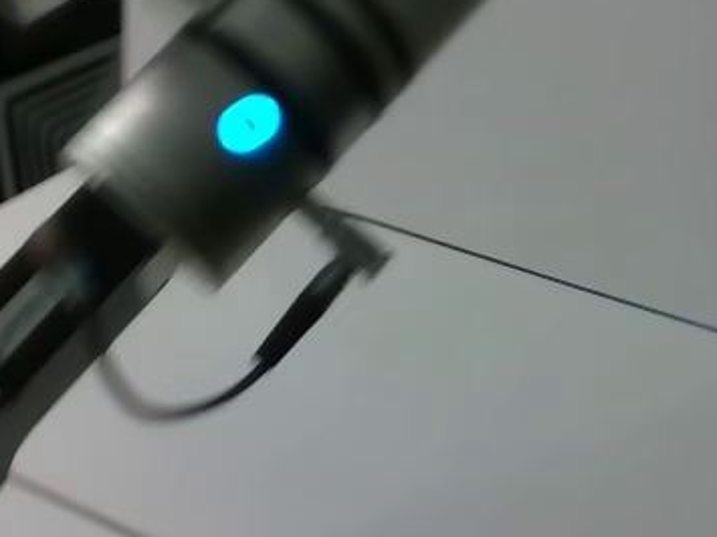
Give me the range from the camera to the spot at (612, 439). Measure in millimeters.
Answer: 744 mm
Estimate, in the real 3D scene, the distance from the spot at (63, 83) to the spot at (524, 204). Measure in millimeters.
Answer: 1918 mm
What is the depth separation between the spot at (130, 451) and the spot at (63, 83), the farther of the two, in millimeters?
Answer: 1847 mm
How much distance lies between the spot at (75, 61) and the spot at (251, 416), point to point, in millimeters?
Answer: 1980 mm
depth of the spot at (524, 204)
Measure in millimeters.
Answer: 861 mm
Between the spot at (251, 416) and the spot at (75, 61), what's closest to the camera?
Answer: the spot at (251, 416)
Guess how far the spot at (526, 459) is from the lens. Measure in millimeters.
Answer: 732 mm
